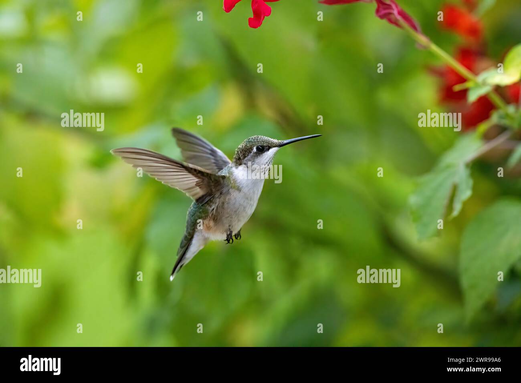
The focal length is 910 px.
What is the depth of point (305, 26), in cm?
48.6
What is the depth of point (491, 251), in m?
0.398
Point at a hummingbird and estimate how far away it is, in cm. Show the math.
Position in the image: (210, 185)
Opposite edges: (114, 154), (320, 135)
Span in the image = sqrt((320 - 114)^2 + (154 - 135)^2) = 207 px
Real span: about 7.9 cm
Distance = focal length * real span / span in the image = 910 * 7.9 / 207 = 34.7 cm
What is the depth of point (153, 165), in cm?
33.2
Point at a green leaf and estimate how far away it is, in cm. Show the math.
Position in the image: (444, 186)
Opposite edges: (418, 237), (475, 134)
Span in the image = sqrt((475 - 418)^2 + (237 - 134)^2) = 118 px
Real span: about 5.3 cm
Distance = focal length * real span / span in the image = 910 * 5.3 / 118 = 40.9 cm
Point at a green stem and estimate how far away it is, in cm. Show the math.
Position in the image: (453, 64)
Opposite edges: (398, 20), (512, 116)
Span in the image = sqrt((512 - 398)^2 + (116 - 20)^2) = 149 px
Real span: about 6.1 cm
Distance = focal length * real span / span in the image = 910 * 6.1 / 149 = 37.3 cm
